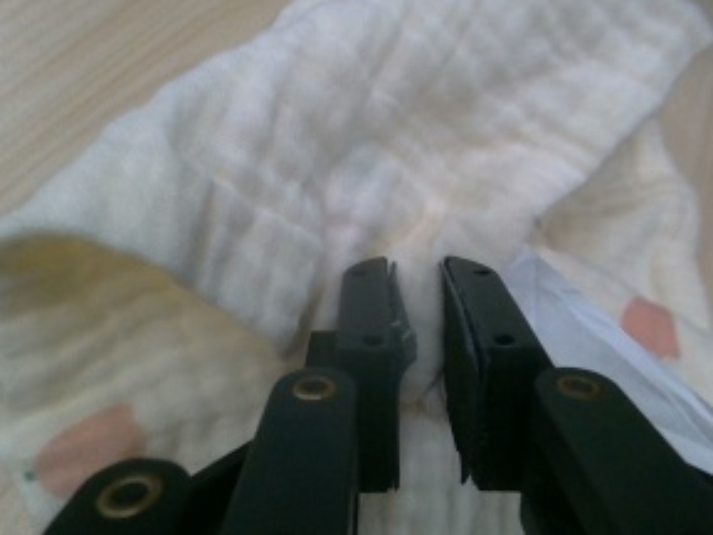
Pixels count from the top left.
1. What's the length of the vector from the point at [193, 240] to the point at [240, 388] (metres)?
Straight line: 0.030 metres.
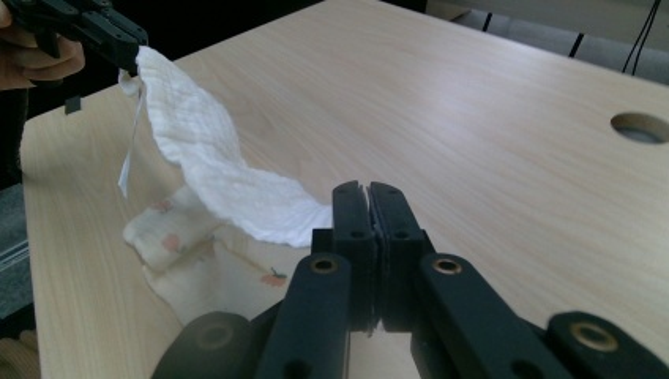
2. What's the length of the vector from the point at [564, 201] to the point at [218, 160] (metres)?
Straight line: 0.269 metres.
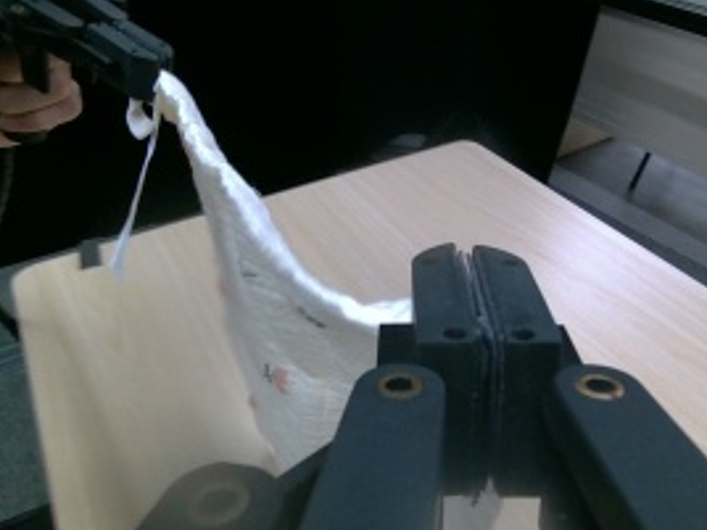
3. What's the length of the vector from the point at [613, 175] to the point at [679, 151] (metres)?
Straight line: 0.483 metres.
